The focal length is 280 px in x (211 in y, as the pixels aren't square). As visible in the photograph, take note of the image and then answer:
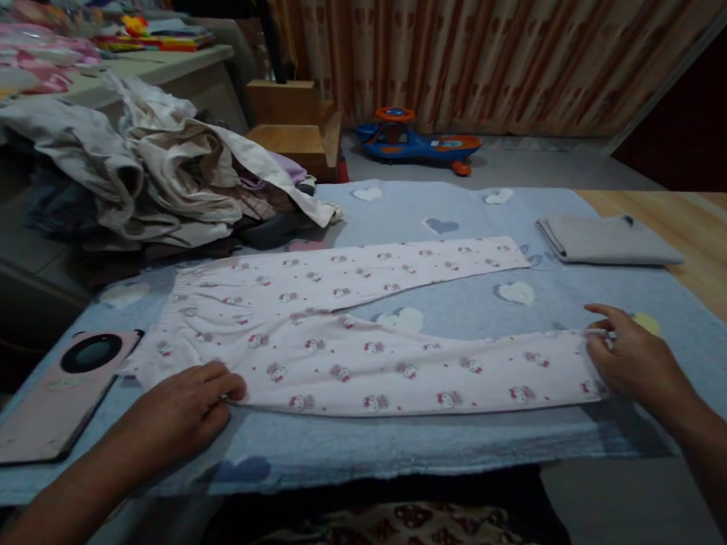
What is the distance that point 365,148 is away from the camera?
72.94 inches

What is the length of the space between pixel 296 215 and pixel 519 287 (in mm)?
426

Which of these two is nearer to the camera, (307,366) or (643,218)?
(307,366)

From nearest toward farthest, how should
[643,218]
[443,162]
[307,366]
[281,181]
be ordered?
[307,366]
[281,181]
[643,218]
[443,162]

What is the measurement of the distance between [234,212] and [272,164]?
12.1cm

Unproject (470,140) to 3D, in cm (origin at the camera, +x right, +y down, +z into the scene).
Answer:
(68.1, -111.4, 162.3)

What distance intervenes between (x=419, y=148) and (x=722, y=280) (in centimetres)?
170.0

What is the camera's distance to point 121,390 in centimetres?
37.0

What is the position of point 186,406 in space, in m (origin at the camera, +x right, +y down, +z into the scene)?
(-0.156, 0.156, 0.279)

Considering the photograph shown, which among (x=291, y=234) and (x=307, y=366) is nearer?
(x=307, y=366)

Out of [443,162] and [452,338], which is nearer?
[452,338]

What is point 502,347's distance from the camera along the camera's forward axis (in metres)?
0.360

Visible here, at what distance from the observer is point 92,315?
1.445 feet

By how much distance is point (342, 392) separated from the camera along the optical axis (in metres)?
0.339

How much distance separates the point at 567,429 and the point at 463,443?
0.122 metres

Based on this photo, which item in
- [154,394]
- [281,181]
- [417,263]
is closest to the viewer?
[154,394]

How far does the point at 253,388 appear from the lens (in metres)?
0.352

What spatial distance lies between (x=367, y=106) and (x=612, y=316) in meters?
2.044

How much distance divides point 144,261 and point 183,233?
0.092m

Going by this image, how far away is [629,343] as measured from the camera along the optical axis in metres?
0.285

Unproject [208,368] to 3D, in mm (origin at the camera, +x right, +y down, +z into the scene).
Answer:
(-164, 135, 329)

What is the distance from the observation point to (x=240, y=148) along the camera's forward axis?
423 mm

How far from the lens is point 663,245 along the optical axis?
44.2 cm
